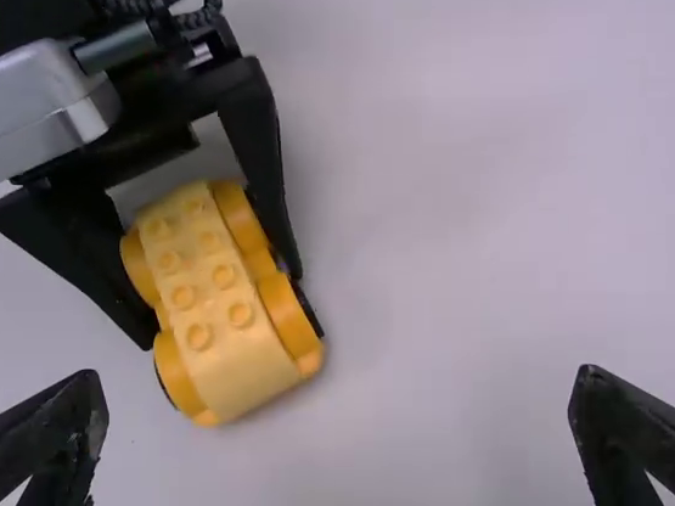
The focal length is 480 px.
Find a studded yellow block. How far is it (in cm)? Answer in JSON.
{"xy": [235, 342], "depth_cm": 16.3}
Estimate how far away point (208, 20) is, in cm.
16.7
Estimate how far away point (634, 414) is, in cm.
7.4
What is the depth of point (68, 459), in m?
0.083
